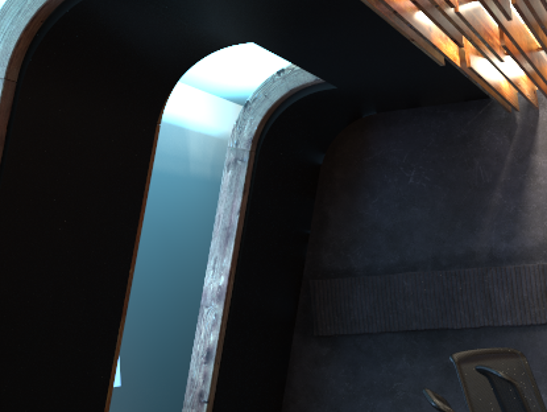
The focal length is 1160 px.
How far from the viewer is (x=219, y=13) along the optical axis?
19.7 feet

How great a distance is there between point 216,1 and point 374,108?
4.02 meters

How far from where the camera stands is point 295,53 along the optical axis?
7.11 m

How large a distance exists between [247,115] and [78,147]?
2.59m

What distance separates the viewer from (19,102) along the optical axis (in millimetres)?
5448

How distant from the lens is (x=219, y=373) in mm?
8560

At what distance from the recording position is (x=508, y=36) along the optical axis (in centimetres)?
657

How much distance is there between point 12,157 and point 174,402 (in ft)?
14.9

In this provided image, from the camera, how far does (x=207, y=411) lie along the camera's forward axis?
27.8ft

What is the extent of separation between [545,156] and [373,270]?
1.66 m

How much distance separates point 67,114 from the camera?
5.90 m

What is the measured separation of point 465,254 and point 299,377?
5.63ft

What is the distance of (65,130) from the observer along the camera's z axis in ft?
19.4

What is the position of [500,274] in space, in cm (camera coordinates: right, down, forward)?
(176, 50, 945)

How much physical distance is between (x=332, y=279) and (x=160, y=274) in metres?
1.44

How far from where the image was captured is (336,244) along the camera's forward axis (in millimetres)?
9927

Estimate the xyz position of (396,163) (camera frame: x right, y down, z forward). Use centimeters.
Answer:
(101, -37, 979)

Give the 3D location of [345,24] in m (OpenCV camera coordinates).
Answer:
(0.41, -1.01, 6.46)
